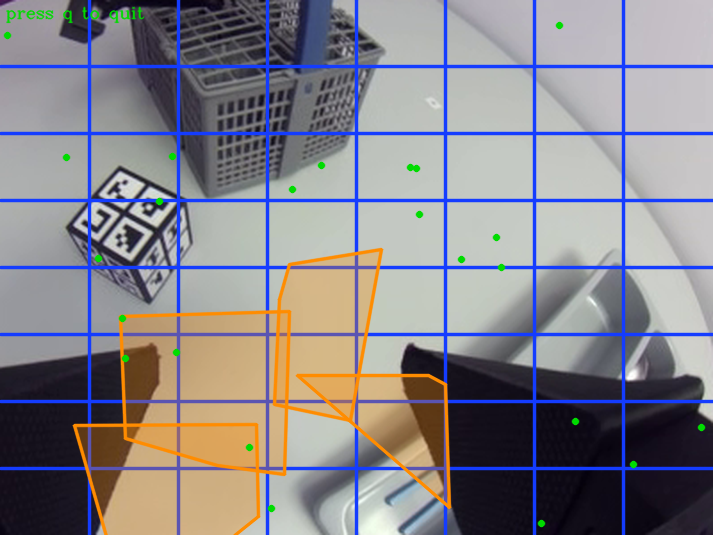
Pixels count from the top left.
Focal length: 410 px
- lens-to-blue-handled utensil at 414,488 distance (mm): 254
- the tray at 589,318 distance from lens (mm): 374
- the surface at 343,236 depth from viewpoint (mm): 335
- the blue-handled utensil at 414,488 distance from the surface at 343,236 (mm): 205
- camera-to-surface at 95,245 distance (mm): 212
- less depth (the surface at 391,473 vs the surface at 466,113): surface at 391,473
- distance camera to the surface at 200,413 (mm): 243
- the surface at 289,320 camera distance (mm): 290
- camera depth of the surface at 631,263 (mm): 441
